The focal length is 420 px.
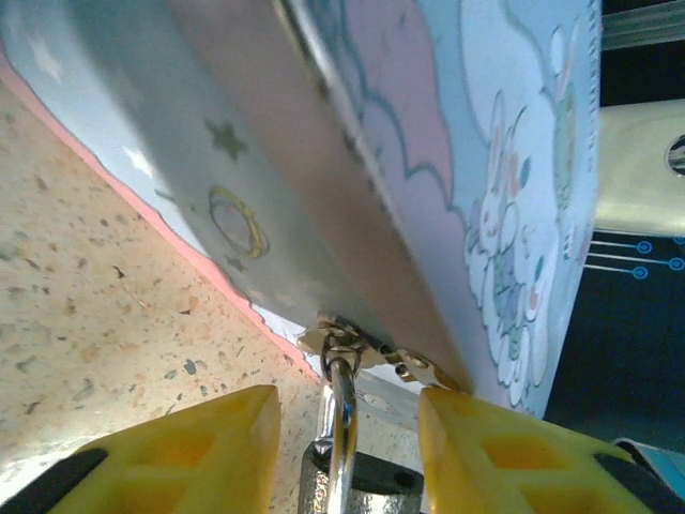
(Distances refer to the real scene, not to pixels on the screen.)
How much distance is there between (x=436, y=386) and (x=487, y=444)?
2.2cm

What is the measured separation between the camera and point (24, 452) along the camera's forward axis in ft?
0.28

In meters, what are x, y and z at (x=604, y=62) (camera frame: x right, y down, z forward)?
(0.415, -0.307, 0.653)

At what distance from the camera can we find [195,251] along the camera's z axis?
0.10 meters

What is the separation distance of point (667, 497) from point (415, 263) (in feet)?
0.14

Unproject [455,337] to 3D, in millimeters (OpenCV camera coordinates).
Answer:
(22, 16, 79)

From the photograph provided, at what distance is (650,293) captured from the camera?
22.72 inches

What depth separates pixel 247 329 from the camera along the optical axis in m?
0.13

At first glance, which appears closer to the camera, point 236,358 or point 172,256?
point 172,256

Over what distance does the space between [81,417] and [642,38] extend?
0.81 m

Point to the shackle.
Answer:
(339, 424)

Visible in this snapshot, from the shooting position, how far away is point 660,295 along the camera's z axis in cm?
57.0

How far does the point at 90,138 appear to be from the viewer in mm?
81

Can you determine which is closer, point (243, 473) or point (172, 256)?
point (243, 473)

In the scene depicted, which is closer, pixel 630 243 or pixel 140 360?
pixel 140 360

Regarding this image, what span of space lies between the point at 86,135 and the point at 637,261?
69.5 centimetres

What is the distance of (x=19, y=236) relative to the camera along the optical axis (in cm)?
8.0

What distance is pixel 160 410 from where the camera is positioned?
4.33 inches
